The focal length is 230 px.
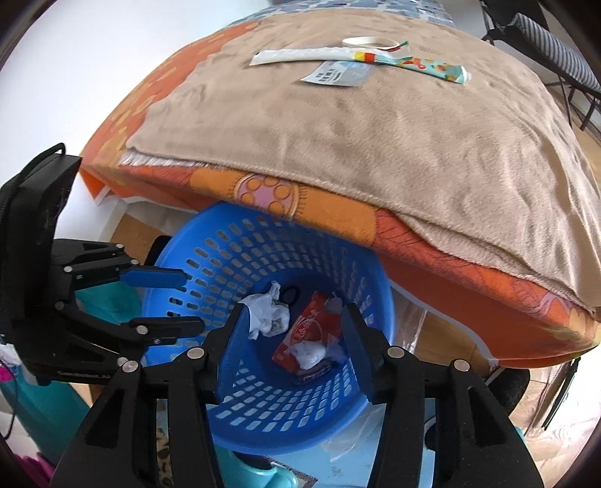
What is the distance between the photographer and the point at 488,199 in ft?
0.376

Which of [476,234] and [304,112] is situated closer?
[476,234]

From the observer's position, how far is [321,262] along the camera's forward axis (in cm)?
32.6

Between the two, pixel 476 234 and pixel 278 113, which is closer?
pixel 476 234

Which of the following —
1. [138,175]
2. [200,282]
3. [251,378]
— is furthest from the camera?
[251,378]

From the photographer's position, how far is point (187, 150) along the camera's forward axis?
20.0cm

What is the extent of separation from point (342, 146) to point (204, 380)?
16.0 cm

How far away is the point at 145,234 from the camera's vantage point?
0.631 meters

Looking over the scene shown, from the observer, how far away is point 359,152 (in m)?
0.147

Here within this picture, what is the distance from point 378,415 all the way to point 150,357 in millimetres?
362

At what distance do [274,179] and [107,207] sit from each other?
0.844m

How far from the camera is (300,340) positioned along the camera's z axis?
37.6 cm

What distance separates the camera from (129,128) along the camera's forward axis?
0.316 m

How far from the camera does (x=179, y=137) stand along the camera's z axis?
0.213 metres

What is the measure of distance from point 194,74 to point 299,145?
0.321 meters

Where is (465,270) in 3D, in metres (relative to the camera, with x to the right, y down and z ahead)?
(0.103, 0.013, 0.113)

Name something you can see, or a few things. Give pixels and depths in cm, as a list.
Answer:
- grey label (335, 75): 18.2 cm
- long wrapper (360, 58): 17.9 cm

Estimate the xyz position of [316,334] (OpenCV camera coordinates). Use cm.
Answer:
(3.5, 14.4, 37.5)
